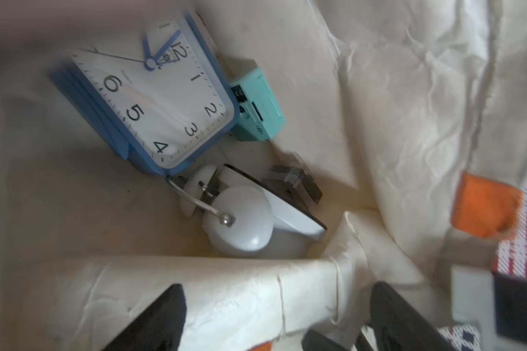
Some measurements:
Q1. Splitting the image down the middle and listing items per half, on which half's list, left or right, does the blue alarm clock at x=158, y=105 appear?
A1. Left

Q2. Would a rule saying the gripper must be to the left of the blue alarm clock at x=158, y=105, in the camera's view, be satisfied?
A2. No

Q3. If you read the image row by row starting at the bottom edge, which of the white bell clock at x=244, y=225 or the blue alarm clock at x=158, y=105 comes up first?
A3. The white bell clock

